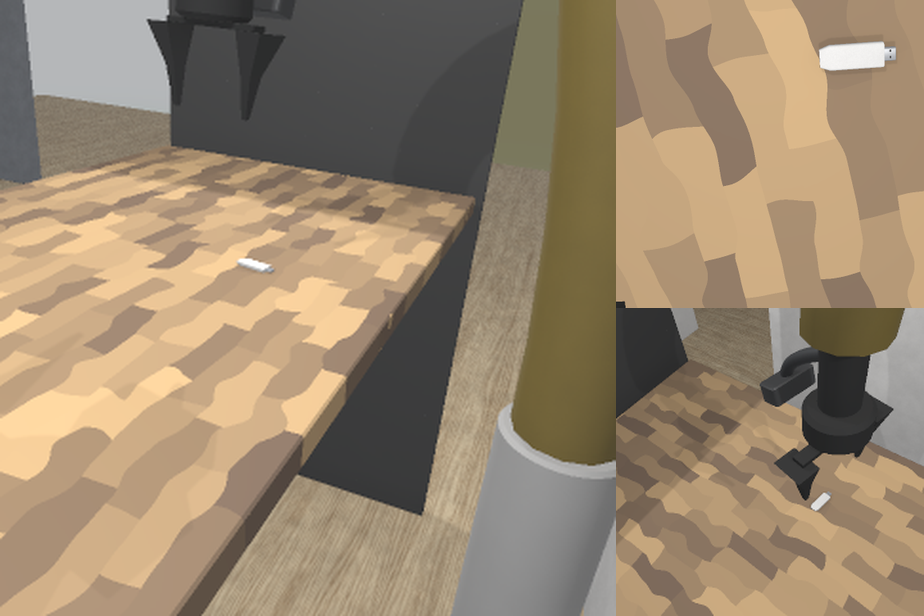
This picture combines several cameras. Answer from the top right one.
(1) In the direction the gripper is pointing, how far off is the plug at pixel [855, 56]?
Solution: Approx. 15.8 centimetres.
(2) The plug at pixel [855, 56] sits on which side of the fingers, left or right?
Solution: Right.
